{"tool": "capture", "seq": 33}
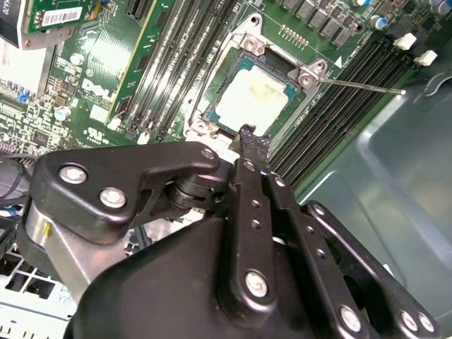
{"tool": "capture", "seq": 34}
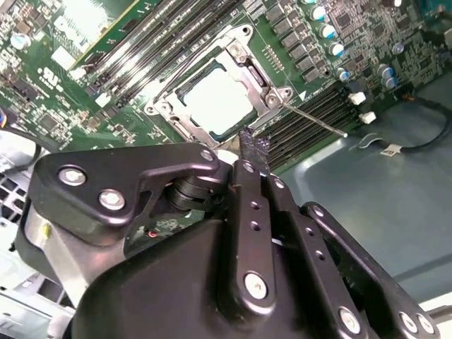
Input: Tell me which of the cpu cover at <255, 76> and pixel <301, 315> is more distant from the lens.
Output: the cpu cover at <255, 76>
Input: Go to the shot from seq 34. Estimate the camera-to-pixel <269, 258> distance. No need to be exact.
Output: 7 centimeters
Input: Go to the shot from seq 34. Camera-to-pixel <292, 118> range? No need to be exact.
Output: 23 centimeters
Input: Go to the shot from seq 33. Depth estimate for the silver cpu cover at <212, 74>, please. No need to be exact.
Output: 20 centimeters
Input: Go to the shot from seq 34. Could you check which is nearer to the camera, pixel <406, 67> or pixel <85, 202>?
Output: pixel <85, 202>
